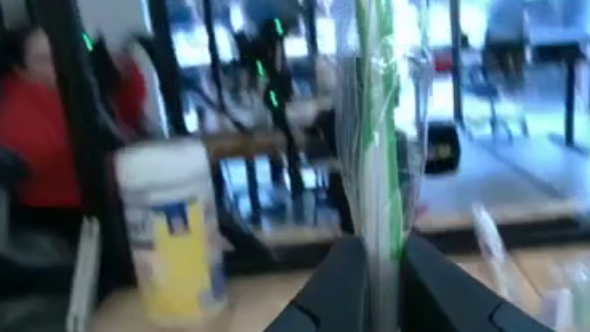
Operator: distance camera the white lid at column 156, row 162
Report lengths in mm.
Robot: 584mm
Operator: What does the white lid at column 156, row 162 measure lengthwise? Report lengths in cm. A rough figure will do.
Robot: 10cm
